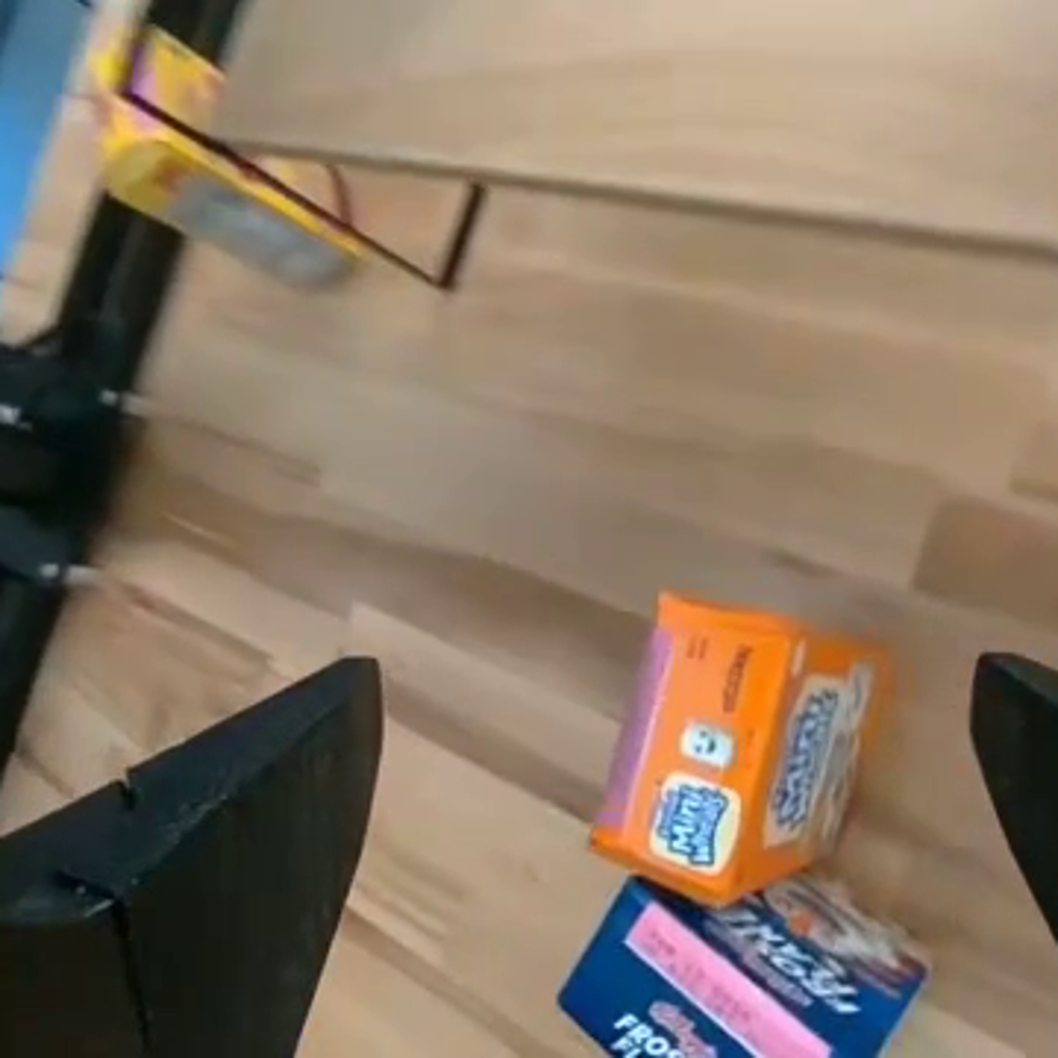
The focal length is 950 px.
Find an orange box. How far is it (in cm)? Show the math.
Location: (759, 706)
Opposite edges: (698, 901), (782, 619)
Apparent size = √((782 − 698)² + (901 − 619)²) = 294 px
Real size ≈ 7.4 cm
Depth = focal length × real size ÷ apparent size = 950 × 7.4 ÷ 294 = 23.9 cm
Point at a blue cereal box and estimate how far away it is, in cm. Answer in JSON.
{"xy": [771, 974], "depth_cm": 24.3}
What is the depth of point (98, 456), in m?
0.570
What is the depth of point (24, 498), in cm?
54.8
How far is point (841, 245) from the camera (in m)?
0.381
